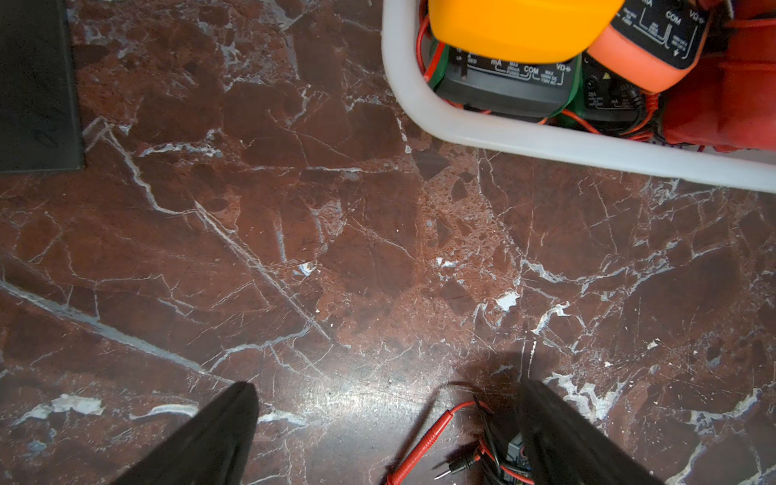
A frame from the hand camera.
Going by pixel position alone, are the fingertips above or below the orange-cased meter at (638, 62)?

Below

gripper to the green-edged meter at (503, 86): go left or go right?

Right

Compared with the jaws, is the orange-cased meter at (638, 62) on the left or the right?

Right

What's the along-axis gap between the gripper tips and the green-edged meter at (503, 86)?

~0.094 metres

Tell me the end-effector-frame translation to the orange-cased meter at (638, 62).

Right: 0.150 metres, up: 0.104 metres, forward: 0.126 metres

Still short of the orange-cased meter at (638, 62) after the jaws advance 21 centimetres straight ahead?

No

